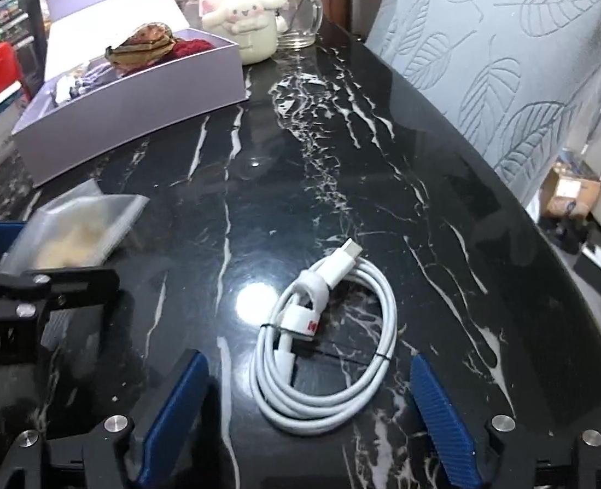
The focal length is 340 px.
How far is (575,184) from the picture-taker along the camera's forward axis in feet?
3.481

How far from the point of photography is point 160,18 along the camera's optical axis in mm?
398

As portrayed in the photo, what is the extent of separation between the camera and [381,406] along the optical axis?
11.1 cm

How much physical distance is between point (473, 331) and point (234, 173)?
16.8 cm

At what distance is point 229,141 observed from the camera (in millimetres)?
247

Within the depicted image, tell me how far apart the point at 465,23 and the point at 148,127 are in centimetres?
41.5

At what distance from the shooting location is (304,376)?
121 millimetres

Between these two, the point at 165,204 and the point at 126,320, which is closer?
the point at 126,320

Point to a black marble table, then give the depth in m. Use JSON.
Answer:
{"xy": [317, 173], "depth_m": 0.210}

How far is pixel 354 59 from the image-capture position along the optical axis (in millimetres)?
395

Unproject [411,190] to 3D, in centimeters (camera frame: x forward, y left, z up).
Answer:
(19.5, -6.7, 3.3)

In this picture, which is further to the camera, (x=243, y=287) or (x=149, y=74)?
(x=149, y=74)

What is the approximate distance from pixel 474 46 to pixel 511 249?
0.326 m

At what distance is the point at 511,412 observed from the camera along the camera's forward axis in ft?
0.333

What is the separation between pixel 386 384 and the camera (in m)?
0.116

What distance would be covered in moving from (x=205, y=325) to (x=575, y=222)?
161.5cm

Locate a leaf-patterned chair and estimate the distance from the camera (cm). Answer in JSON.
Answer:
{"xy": [496, 69], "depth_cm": 30.1}

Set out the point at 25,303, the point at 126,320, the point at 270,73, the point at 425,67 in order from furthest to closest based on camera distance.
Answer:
the point at 425,67, the point at 270,73, the point at 126,320, the point at 25,303

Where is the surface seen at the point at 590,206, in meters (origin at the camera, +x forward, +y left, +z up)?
(1.125, -1.336, 0.201)
